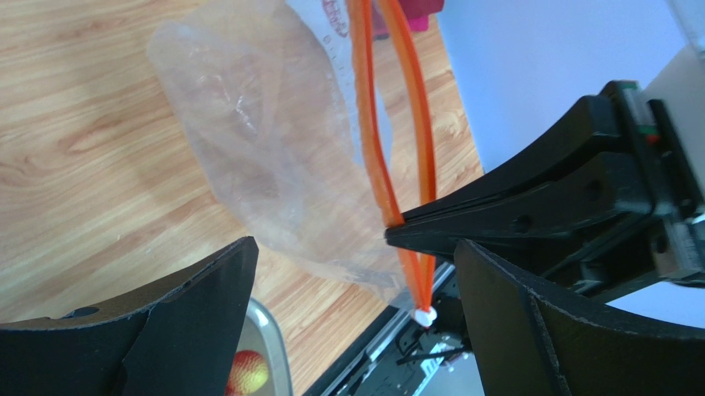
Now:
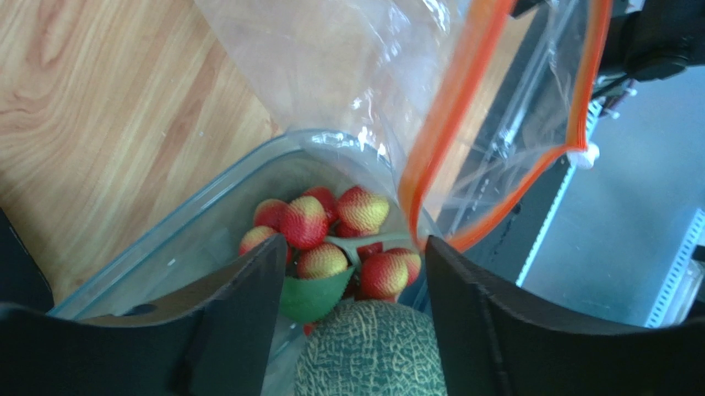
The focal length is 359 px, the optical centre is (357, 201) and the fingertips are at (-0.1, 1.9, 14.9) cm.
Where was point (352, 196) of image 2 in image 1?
[244, 358]
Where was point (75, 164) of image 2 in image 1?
[24, 227]
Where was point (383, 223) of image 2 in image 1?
[255, 391]
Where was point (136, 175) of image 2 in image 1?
[69, 258]
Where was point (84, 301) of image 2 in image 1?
out of view
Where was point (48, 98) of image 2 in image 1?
[50, 172]
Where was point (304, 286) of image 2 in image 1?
out of view
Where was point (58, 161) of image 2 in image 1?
[12, 218]
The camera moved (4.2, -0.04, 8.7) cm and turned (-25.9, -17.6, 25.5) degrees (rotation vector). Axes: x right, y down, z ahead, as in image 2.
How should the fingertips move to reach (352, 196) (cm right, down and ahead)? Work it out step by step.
Same point in image 1: (244, 358)
Lens distortion: small
Without the rotation = (244, 358) rotated by (25.9, 17.6, -25.5) degrees = (396, 195)
Parallax in x = 396 - 352 = 44 px
Pixels from centre = 396 - 357 = 39 px
Depth = (focal length × move right - pixels from centre × move ahead) / parallax = (359 × 4.2 - 39 × 8.7) / 44 = (1507.8 - 339.3) / 44 = 1168.5 / 44 = 26.6 cm
Right of the camera = (x - centre x) × depth / focal length = (352 - 357) × 26.6 / 359 = -0.4 cm
Down from the camera = (y - centre y) × depth / focal length = (196 - 201) × 26.6 / 359 = -0.4 cm
Offset = (right, down, depth) - fingertips = (-0.4, -0.4, 26.6) - (-0.1, 1.9, 14.9) = (-0.3, -2.3, 11.7) cm
Between the fingers? no
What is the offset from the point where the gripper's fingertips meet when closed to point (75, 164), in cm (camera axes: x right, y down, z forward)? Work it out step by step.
Same point in image 1: (24, 227)
Lens distortion: small
Without the rotation = (24, 227) rotated by (25.9, 17.6, -25.5) degrees = (189, 170)
Parallax in x = 189 - 75 = 114 px
Pixels from centre = 189 - 357 = -168 px
Depth = (focal length × move right - pixels from centre × move ahead) / parallax = (359 × 4.2 - (-168) × 8.7) / 114 = (1507.8 - (-1461.6)) / 114 = 2969.4 / 114 = 26.0 cm
Right of the camera ≈ -20.7 cm
Down from the camera ≈ -2.7 cm
Offset = (right, down, depth) - fingertips = (-20.7, -2.7, 26.0) - (-0.1, 1.9, 14.9) = (-20.6, -4.6, 11.1) cm
Between the fingers? no
